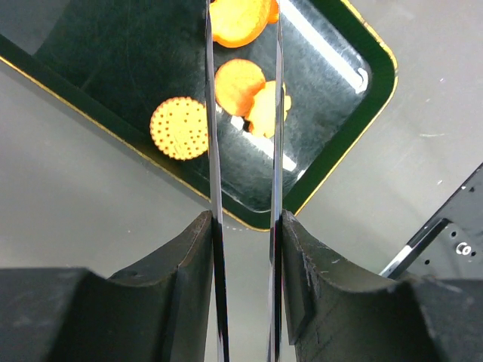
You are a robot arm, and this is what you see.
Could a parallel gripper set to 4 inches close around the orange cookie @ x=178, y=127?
Yes.
